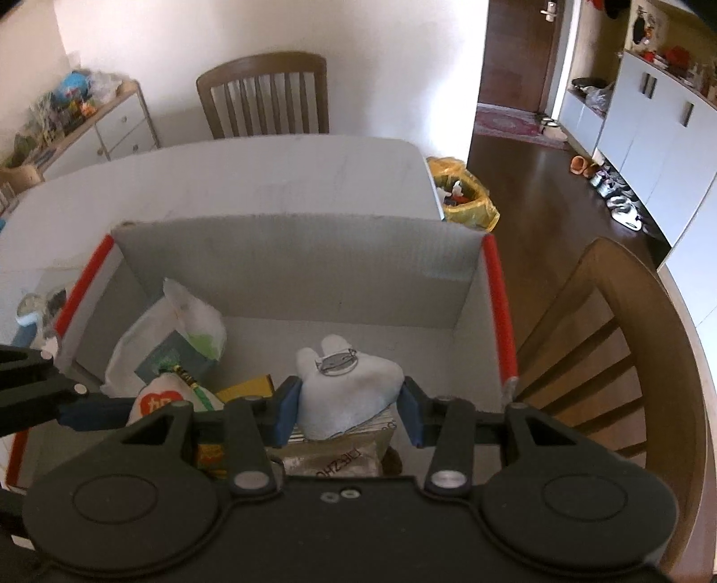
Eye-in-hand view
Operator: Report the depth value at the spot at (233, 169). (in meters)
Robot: roughly 0.434 m
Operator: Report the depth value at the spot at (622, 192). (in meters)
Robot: roughly 1.468 m
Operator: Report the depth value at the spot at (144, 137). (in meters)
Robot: roughly 1.025 m
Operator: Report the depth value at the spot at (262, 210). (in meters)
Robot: roughly 0.373 m
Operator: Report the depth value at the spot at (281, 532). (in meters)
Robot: roughly 0.043 m
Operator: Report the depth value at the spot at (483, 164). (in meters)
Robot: roughly 1.780 m
